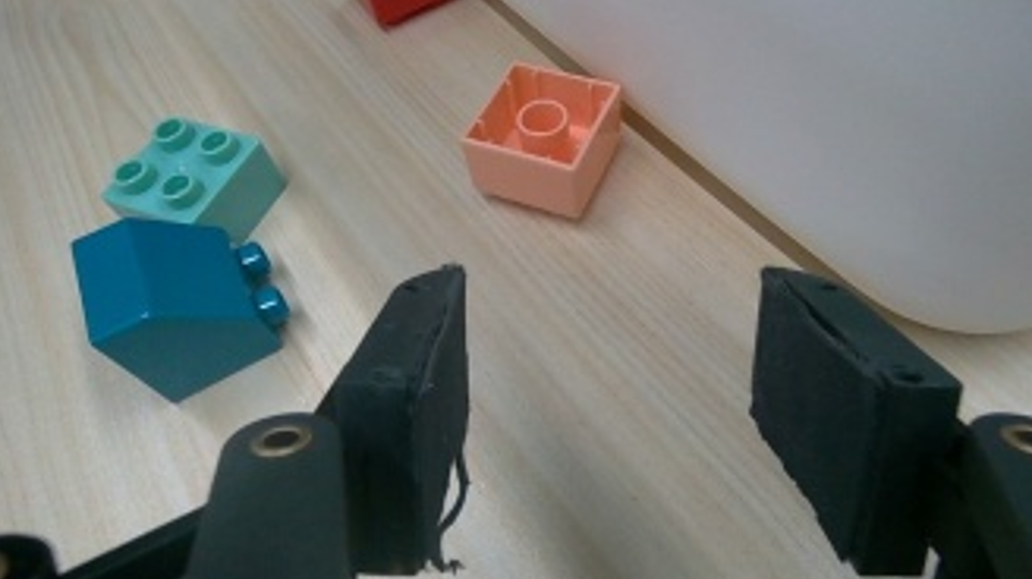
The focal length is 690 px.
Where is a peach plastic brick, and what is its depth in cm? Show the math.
Pixel: (542, 136)
Opposite edges: (523, 204), (559, 74)
Apparent size = √((559 - 523)² + (204 - 74)²) = 135 px
True size ≈ 3.6 cm
Depth = focal length × true size / apparent size = 690 × 3.6 / 135 = 18.4 cm
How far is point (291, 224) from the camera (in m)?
0.192
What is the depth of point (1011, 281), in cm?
12.7
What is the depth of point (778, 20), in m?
0.124
